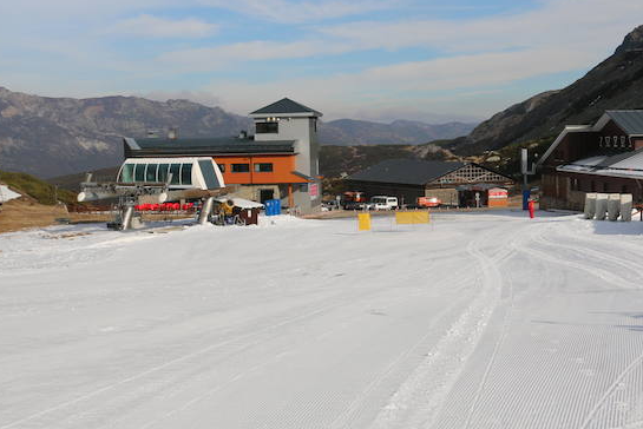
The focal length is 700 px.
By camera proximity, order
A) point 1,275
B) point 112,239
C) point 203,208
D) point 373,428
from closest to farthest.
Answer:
point 373,428, point 1,275, point 112,239, point 203,208

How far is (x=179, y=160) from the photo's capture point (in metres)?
41.7

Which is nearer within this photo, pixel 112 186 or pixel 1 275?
pixel 1 275

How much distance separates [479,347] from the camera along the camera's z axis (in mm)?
12237

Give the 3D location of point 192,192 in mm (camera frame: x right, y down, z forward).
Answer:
(-7201, -1252, 39772)

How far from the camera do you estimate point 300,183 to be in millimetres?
57563

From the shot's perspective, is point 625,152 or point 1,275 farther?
point 625,152

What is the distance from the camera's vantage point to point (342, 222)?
136ft

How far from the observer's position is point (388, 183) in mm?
68253

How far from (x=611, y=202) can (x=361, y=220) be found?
12.8 m

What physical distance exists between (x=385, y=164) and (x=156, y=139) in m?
25.9

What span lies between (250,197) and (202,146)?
6113 mm

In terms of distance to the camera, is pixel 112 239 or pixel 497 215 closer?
pixel 112 239

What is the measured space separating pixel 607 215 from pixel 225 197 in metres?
21.5

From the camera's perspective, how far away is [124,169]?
42.9 meters

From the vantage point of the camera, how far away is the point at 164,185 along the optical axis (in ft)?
130

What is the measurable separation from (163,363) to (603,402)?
271 inches

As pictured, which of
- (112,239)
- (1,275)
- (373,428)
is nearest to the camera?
(373,428)

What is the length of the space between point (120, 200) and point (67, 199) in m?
23.4

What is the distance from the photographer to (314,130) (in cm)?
6076

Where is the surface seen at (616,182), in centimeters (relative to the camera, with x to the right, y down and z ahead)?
(1908, -211, 4488)

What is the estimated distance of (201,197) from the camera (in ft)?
130

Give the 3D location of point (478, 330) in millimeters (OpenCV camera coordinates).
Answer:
(3017, 2223, 13516)
